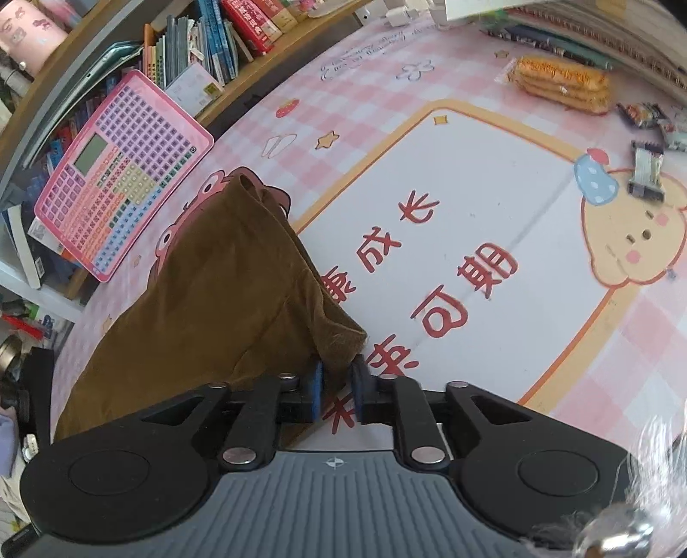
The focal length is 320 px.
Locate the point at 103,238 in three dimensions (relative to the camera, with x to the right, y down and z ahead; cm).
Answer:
(-38.4, -8.2, 43.0)

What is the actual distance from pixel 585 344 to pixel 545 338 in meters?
0.02

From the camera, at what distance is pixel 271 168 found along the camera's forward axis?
0.31m

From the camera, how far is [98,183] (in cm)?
40.1

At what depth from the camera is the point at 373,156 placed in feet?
0.78

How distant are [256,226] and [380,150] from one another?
113 millimetres

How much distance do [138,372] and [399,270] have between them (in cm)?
24.6

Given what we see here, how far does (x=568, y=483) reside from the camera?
0.04 metres

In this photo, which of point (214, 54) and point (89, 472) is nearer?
point (89, 472)

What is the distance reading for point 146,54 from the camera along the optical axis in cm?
36.3

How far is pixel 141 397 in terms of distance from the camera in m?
0.22

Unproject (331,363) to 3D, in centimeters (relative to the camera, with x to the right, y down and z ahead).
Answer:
(-0.1, 3.6, 14.9)

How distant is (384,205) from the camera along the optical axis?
0.21m

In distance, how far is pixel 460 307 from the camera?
155 millimetres

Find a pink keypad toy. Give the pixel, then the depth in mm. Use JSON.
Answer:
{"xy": [120, 171], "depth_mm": 407}

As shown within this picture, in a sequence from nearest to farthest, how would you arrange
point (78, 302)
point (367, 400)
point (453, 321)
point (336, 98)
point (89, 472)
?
point (89, 472), point (367, 400), point (453, 321), point (336, 98), point (78, 302)

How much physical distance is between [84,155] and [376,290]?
526mm

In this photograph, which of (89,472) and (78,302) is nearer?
(89,472)
